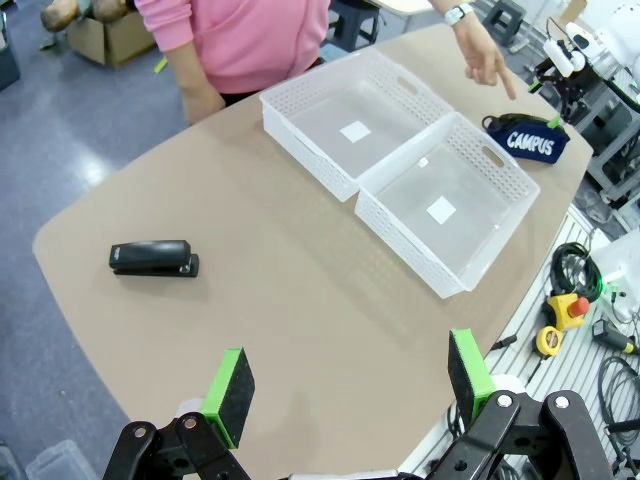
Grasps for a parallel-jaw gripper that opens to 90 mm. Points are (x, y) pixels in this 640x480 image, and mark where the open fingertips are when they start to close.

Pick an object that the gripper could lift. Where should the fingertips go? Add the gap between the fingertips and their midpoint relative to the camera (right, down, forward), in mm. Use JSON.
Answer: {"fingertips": [[149, 285], [155, 236]], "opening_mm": 71, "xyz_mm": [-222, 19, 440]}

